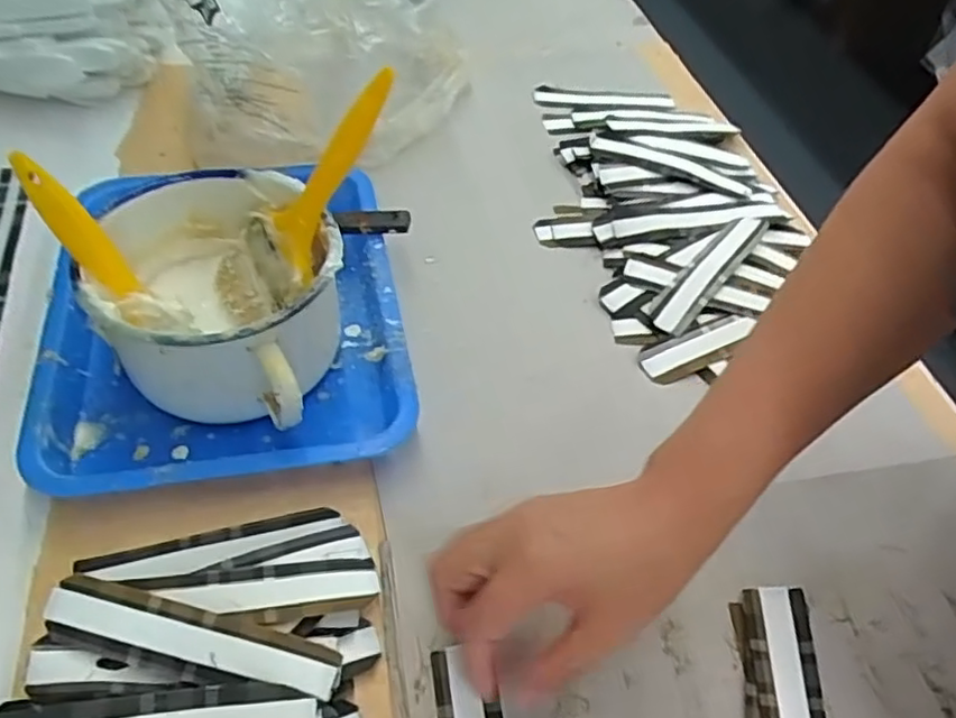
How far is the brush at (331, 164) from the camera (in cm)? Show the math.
Edges: (387, 67), (298, 277)
Physical size across the view ~ 13.8 cm
Apparent size = sqrt((387 - 298)**2 + (277 - 67)**2) = 228 px
Focal length ~ 730 px
Distance from the camera = focal length * physical size / apparent size = 730 * 13.8 / 228 = 44.2 cm
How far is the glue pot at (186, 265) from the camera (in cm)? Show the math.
Edges: (77, 301), (340, 303)
Physical size across the view ~ 16.6 cm
Apparent size = sqrt((340 - 77)**2 + (303 - 301)**2) = 263 px
Distance from the camera = focal length * physical size / apparent size = 730 * 16.6 / 263 = 46.1 cm
